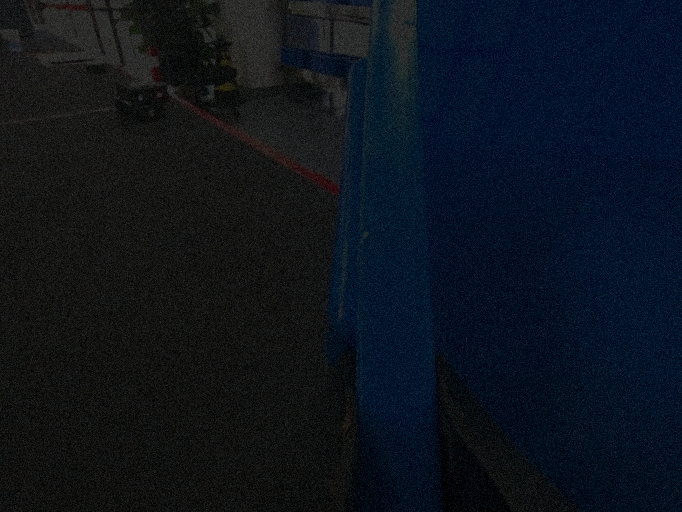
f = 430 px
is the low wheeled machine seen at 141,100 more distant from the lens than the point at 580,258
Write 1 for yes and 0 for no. 1
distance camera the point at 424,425 81 mm
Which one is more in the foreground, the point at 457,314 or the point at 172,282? the point at 457,314
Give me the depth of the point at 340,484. 64 mm
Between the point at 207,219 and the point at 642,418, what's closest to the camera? the point at 642,418
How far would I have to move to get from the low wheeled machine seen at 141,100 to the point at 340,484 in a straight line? 1204 mm
